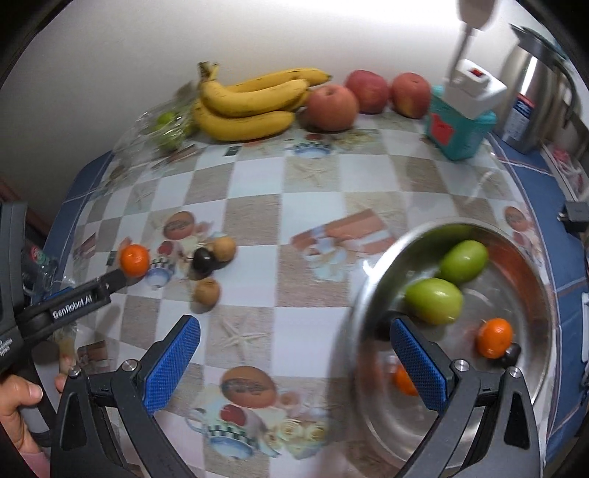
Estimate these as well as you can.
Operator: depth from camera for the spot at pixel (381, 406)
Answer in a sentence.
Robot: The spot at pixel (381, 406) lies at roughly 144 mm from the camera.
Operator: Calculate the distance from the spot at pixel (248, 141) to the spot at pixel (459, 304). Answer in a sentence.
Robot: The segment joining the spot at pixel (248, 141) and the spot at pixel (459, 304) has a length of 330 mm.
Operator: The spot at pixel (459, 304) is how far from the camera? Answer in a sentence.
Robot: Looking through the camera, the spot at pixel (459, 304) is about 142 mm away.
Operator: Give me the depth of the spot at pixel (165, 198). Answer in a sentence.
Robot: The distance between the lens and the spot at pixel (165, 198) is 282 mm.
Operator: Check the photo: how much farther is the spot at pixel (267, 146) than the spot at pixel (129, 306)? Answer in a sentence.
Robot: How much farther the spot at pixel (267, 146) is than the spot at pixel (129, 306) from the camera: 64 mm.
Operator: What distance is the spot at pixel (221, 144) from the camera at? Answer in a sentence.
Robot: Relative to the camera, the spot at pixel (221, 144) sits at a depth of 315 mm.
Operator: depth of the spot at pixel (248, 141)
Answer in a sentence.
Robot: Judging by eye, the spot at pixel (248, 141) is 303 mm from the camera.
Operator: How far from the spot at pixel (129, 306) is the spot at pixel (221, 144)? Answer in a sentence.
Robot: The straight-line distance between the spot at pixel (221, 144) and the spot at pixel (129, 306) is 272 mm.
